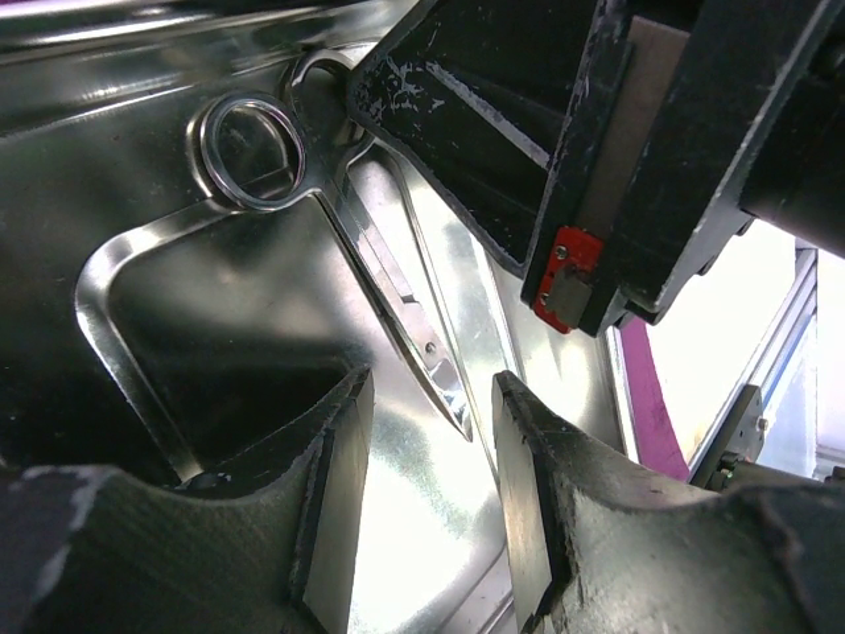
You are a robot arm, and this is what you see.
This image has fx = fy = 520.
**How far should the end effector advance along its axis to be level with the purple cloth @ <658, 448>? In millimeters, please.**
55

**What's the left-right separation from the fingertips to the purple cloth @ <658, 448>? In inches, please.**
right by 5.2

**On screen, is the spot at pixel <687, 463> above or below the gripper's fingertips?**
below

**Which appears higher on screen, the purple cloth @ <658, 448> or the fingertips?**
the fingertips

